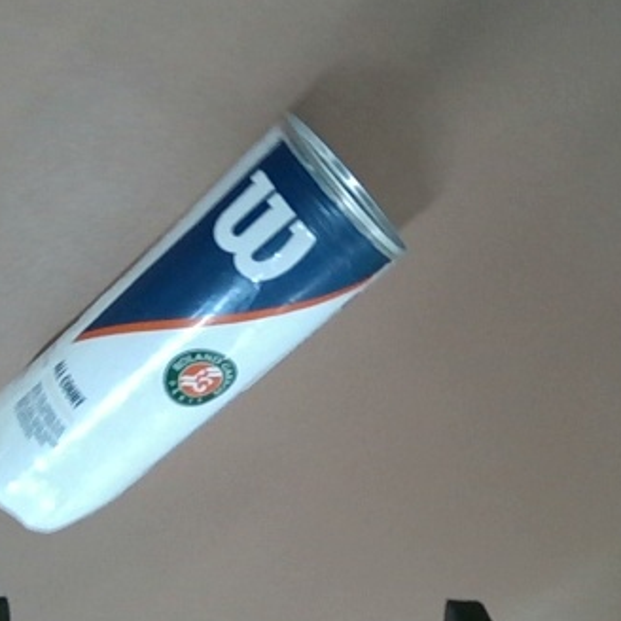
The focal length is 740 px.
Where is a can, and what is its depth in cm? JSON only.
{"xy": [286, 239], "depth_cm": 27.2}
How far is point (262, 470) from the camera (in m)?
0.399
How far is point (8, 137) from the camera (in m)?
0.326
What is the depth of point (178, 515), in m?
0.412
